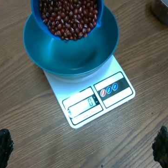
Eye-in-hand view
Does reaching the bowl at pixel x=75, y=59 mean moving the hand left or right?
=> left
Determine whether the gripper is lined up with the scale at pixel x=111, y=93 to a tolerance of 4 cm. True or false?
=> False.
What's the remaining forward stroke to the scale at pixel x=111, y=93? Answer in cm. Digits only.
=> 20.7
